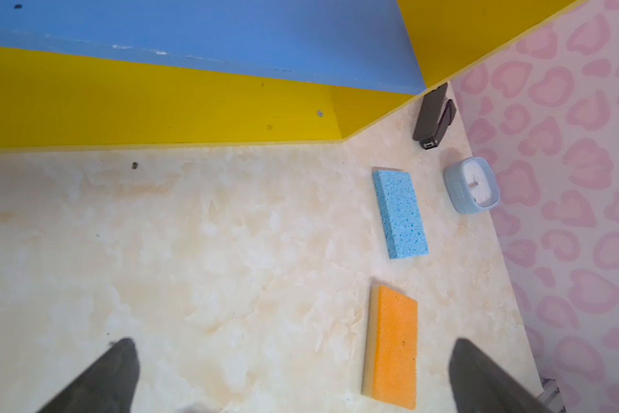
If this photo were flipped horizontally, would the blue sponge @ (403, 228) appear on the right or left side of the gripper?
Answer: left
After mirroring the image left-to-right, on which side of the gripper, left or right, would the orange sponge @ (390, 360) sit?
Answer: left
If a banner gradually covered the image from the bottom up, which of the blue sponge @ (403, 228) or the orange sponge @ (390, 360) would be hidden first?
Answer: the orange sponge
